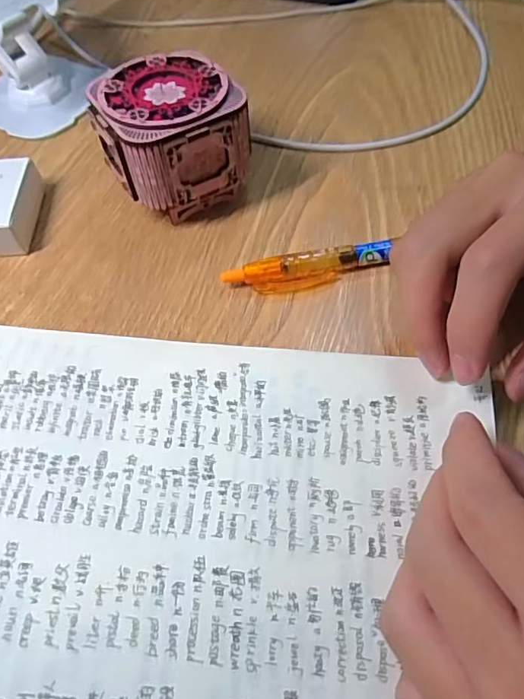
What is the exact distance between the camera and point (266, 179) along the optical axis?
0.990 feet

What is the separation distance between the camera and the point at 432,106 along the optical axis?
33.4 centimetres

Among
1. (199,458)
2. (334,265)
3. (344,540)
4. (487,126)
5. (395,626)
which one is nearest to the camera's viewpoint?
(395,626)

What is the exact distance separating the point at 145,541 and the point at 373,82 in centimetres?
33.5

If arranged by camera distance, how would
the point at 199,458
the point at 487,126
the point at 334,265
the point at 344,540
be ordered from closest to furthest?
the point at 344,540
the point at 199,458
the point at 334,265
the point at 487,126

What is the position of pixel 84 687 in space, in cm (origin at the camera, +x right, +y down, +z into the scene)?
(-5.4, 10.5, 15.1)

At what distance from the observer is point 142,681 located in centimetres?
15.1

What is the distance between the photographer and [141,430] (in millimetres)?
201

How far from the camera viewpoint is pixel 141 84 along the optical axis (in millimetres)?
261

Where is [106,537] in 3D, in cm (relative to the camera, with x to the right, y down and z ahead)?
(-5.4, 6.8, 17.6)

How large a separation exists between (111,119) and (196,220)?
64 millimetres

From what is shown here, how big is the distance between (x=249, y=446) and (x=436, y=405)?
0.251 ft

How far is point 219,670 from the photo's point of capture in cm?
15.1

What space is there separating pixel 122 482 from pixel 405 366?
122 mm

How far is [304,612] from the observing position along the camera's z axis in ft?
0.519

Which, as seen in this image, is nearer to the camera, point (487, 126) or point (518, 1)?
point (487, 126)

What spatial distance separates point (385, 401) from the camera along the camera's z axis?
0.199 meters

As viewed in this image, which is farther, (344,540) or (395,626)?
(344,540)

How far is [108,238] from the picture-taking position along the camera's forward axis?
28.0 centimetres

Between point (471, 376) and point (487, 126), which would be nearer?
point (471, 376)

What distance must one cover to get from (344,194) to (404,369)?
0.128 m

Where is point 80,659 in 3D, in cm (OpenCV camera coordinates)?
(-5.7, 9.9, 15.5)

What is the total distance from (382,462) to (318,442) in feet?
0.084
